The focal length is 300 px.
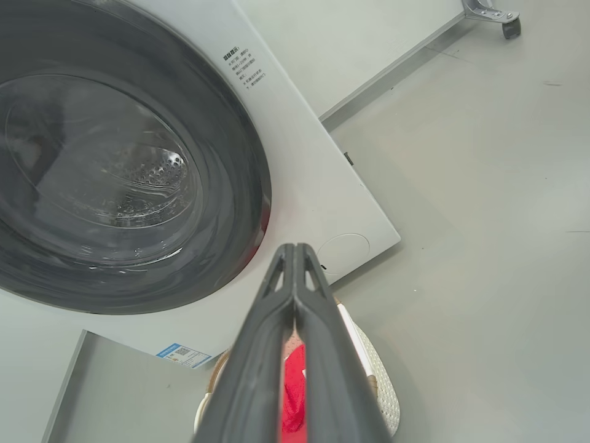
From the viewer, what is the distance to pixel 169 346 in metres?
0.667

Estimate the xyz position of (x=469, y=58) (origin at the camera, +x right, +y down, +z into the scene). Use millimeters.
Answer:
(500, -467, 876)

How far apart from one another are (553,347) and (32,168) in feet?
2.520

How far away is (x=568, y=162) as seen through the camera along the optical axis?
0.510 m

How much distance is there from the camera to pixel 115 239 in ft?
1.737

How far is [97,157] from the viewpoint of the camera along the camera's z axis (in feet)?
1.556

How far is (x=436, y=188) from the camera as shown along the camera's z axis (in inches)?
26.07

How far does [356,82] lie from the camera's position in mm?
975

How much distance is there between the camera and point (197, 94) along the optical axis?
0.386 metres

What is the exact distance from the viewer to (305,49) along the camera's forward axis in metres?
0.905

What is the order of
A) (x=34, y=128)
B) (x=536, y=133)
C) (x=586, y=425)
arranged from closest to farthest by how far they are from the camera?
(x=586, y=425) → (x=34, y=128) → (x=536, y=133)

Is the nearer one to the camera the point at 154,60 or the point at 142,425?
the point at 154,60

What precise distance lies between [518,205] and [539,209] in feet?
0.109

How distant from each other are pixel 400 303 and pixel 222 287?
32.9cm

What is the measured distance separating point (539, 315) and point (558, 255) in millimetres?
102

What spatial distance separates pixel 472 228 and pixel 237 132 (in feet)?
1.452

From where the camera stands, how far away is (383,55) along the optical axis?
942 mm

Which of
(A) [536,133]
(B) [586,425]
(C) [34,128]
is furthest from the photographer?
(A) [536,133]

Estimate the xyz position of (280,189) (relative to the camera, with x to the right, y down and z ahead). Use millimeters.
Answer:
(-23, -51, 499)

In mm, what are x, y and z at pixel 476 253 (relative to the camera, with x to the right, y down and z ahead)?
(316, 55, 513)

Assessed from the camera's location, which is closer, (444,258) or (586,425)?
(586,425)

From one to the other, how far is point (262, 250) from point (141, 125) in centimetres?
26.8

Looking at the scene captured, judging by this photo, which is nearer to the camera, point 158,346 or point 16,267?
point 16,267
